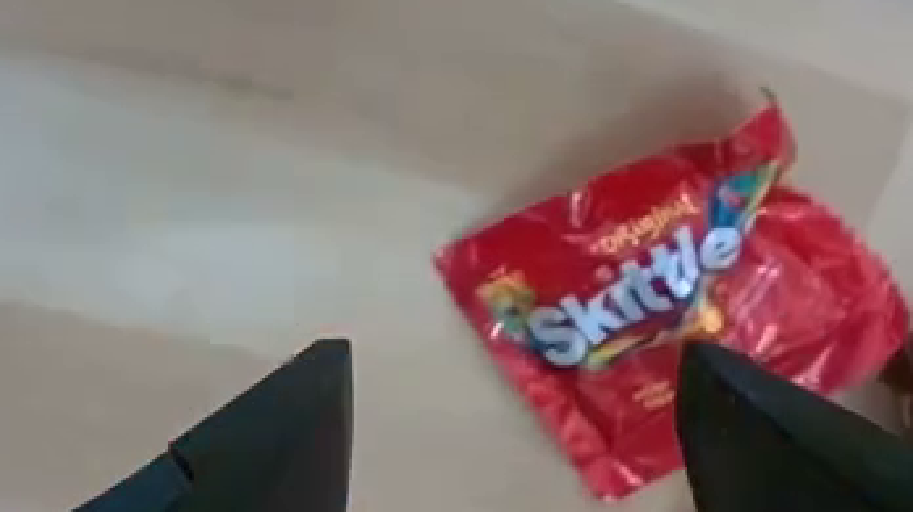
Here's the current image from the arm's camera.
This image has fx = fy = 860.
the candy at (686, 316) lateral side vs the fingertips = Right
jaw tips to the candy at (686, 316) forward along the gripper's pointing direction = 61 millimetres
